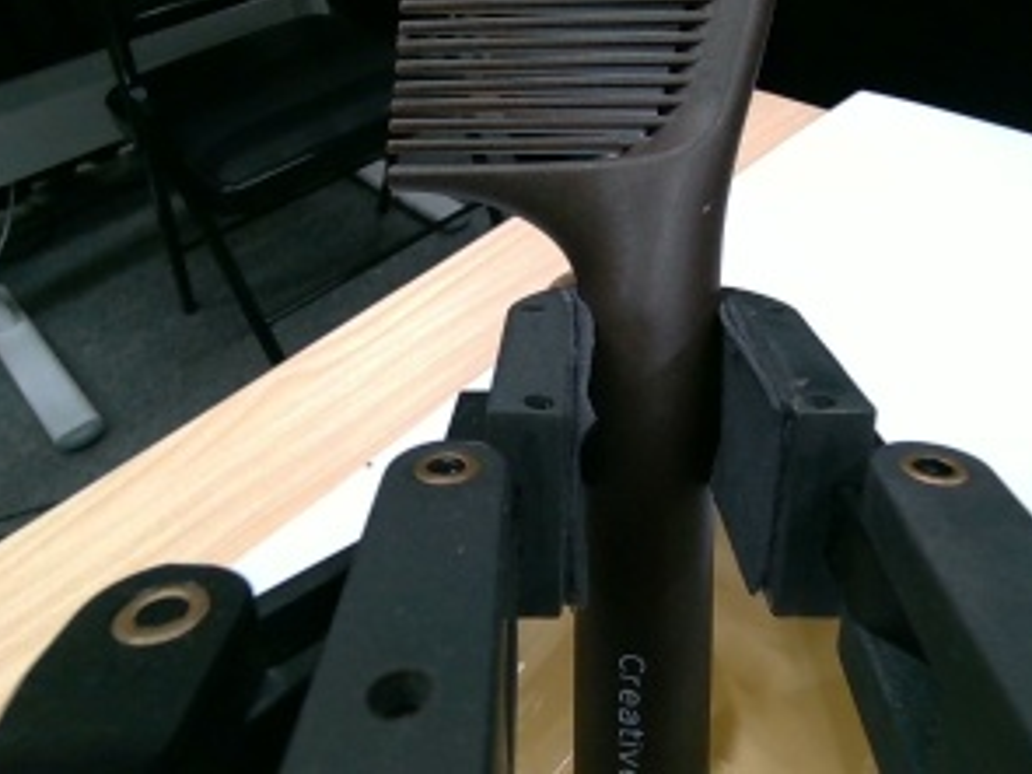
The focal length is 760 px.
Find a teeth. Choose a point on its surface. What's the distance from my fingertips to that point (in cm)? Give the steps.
Where the fingertips would meet: at (662, 367), depth ≈ 11.2 cm
Teeth: at (550, 19), depth ≈ 9.8 cm
Forward = object depth − fingertip depth = 9.8 − 11.2 = -1.4 cm
Right of the fingertips ≈ -1.6 cm
Down from the fingertips ≈ -4.5 cm
Distance = √(forward² + right² + down²) = √((-1.4)² + (-1.6)² + (-4.5)²) = 5.0 cm
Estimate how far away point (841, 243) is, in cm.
37.5
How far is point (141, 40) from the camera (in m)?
1.299
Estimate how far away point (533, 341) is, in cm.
9.2
